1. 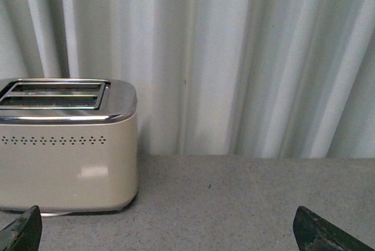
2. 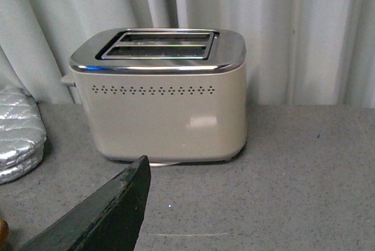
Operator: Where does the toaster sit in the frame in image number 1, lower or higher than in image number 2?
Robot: lower
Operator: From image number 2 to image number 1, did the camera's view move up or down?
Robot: up
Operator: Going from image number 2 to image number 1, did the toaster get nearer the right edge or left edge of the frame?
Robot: left edge
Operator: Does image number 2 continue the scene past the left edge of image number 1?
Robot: yes
